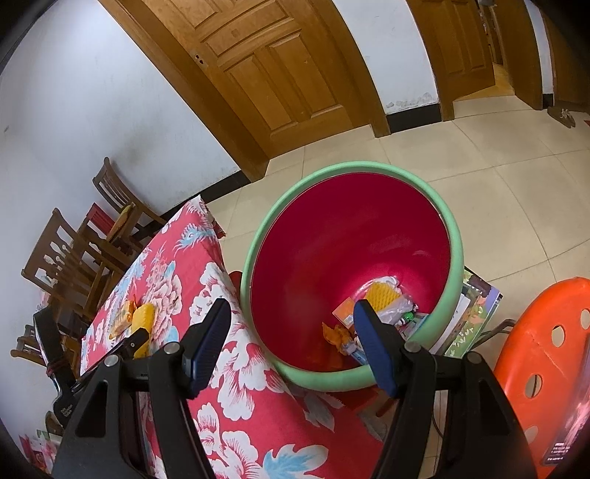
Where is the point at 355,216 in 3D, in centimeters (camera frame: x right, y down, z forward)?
(8.8, -4.0, 31.0)

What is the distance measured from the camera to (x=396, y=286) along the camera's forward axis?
36.9cm

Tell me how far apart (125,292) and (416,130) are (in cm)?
146.3

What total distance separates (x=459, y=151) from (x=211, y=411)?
1253 mm

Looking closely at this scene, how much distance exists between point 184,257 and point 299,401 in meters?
0.256

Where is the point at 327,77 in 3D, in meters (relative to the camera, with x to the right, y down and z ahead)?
(0.206, -0.996, 1.072)

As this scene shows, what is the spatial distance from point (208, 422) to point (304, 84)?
1.507 meters

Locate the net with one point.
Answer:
[144,317]

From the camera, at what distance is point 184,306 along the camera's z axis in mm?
247

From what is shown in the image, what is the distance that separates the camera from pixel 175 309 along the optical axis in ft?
0.822

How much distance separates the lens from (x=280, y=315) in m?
0.297

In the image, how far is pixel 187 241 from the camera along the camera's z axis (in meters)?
0.337

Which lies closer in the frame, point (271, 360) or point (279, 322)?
point (271, 360)

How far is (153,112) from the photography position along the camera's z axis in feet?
3.550

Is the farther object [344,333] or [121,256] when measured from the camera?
[121,256]

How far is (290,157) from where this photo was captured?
4.905ft

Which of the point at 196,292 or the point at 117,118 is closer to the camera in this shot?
the point at 196,292

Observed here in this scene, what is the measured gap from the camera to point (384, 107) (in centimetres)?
100.8

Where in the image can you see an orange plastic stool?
[542, 350]
